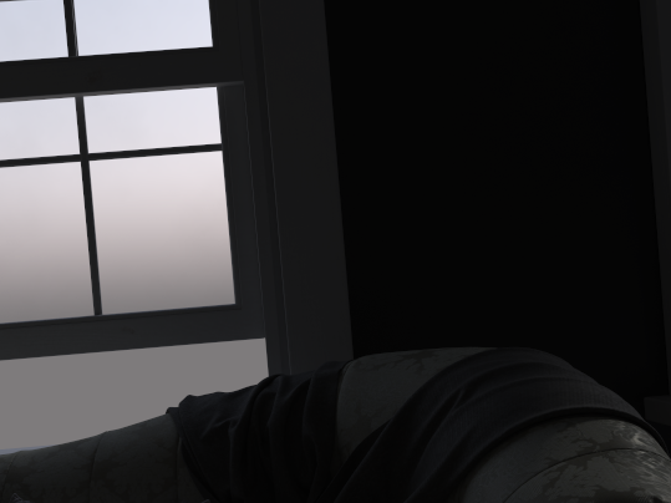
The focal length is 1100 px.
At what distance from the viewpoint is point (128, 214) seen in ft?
10.4

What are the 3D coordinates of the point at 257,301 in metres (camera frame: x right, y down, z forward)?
(-0.22, 0.14, 3.13)

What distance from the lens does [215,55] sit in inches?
123

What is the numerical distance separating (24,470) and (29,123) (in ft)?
3.50

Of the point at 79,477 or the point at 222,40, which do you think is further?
the point at 222,40

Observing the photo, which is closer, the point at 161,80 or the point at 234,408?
the point at 234,408

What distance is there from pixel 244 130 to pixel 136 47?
0.37m

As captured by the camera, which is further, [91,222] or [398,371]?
[91,222]

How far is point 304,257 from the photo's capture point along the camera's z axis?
10.1 feet

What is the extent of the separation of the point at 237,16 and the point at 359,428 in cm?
135

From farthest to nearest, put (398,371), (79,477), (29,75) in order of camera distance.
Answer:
(29,75)
(79,477)
(398,371)

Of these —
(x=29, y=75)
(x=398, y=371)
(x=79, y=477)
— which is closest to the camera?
(x=398, y=371)

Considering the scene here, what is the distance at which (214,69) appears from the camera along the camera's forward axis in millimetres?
3116

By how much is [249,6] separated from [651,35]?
3.77ft

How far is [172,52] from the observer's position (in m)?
3.11

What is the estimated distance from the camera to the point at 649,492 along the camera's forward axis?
5.09ft

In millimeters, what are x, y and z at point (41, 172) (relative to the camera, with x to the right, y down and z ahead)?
(-832, -222, 3148)

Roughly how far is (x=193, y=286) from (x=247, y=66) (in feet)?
2.08

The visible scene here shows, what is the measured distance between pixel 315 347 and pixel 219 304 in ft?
1.04

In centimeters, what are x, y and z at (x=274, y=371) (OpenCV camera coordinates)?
(-17, 34, 307)

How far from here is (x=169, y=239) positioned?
3.16 meters

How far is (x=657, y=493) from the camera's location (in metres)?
1.56

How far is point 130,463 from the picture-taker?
2506mm
